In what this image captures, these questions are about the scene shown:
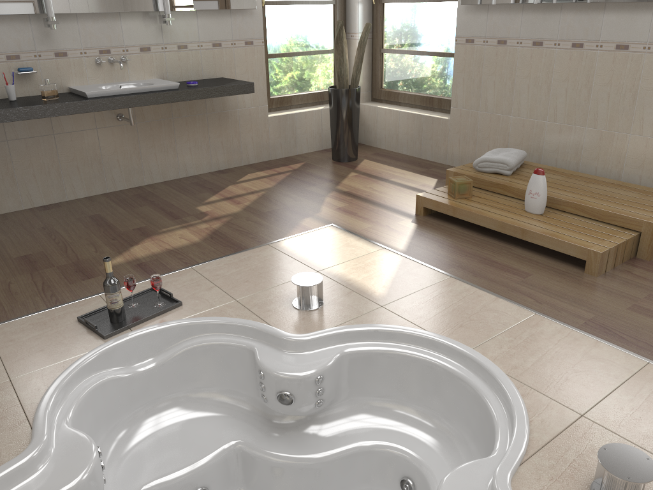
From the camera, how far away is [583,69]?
151 inches

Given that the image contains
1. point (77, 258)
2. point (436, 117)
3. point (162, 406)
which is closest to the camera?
point (162, 406)

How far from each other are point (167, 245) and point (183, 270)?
409 mm

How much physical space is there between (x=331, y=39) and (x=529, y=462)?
4664 mm

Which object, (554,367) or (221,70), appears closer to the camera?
(554,367)

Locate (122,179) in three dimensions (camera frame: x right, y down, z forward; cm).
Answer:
(-161, -52, 446)

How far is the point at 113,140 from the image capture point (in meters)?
4.33

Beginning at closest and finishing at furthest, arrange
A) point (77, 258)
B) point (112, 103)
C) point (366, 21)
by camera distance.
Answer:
point (77, 258), point (112, 103), point (366, 21)

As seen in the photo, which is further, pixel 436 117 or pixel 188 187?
pixel 436 117

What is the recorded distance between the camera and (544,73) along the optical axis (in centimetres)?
406

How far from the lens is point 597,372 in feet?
7.11

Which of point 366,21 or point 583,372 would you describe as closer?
point 583,372

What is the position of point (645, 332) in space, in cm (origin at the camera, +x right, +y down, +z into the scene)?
(137, 38, 242)

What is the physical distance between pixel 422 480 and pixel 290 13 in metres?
4.27

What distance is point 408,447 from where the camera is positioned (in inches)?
93.0

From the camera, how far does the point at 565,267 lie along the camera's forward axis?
3025 mm

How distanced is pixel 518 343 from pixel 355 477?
2.93ft

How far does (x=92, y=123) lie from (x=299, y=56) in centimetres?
208

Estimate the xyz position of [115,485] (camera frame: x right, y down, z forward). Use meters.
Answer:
(-0.82, 0.94, 2.20)

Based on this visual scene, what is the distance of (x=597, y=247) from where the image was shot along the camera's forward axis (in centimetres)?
292

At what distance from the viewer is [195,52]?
452 cm

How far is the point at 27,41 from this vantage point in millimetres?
3787

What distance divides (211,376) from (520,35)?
10.8 feet
